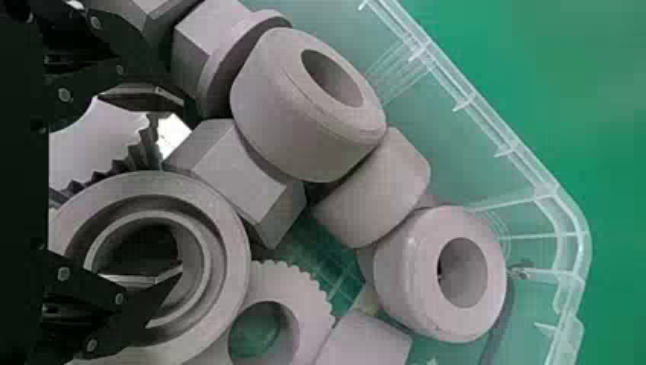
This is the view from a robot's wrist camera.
Q1. Which is nearer to us in this shot, the spot at pixel (291, 236) or the spot at pixel (387, 286)?
1) the spot at pixel (387, 286)
2) the spot at pixel (291, 236)
A1. 1

Q2. From the viewpoint of this shot, is the spot at pixel (389, 52) under 20 in away?
1) No
2) Yes
A2. 2

Q3. What's the distance to the spot at pixel (471, 307) from the camera position?
1) 9.2 in
2) 1.9 in
3) 20.2 in
4) 4.2 in
A3. 1

Q4. What distance is the spot at pixel (457, 244) from the camera at?
1) 10.2 in
2) 51.0 in
3) 29.8 in
4) 17.4 in
A4. 1

Q5. Work out how far the spot at pixel (305, 304) is from the spot at pixel (389, 52).
1) 43.0 in
2) 7.4 in
3) 13.3 in
4) 23.9 in
A5. 2

